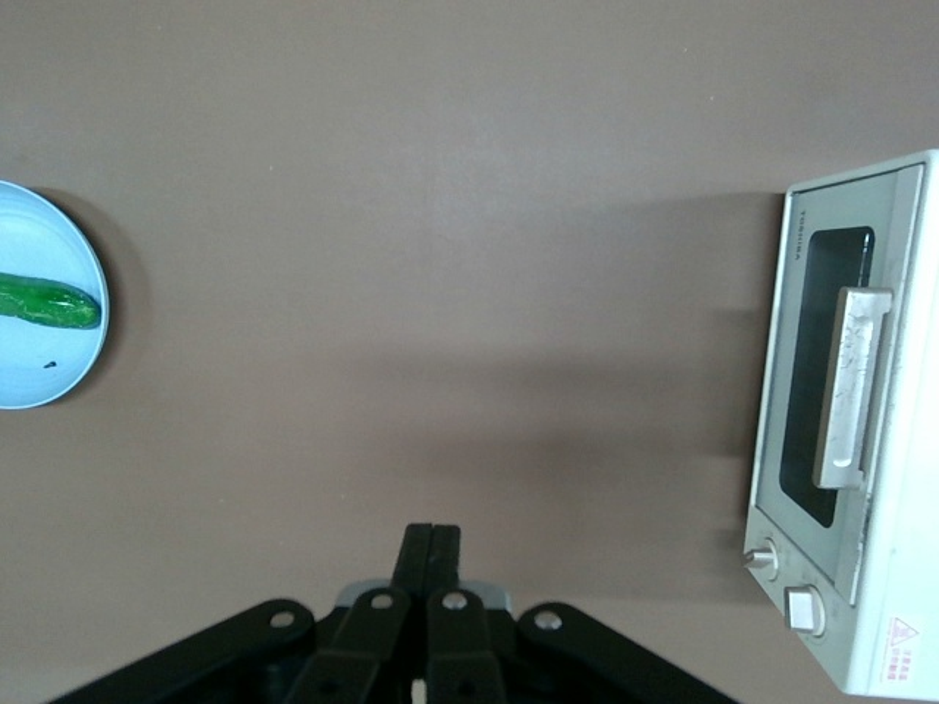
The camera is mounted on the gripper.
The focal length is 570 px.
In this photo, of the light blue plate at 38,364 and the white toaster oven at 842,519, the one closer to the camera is the white toaster oven.
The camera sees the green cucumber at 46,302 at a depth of 55.4 cm.
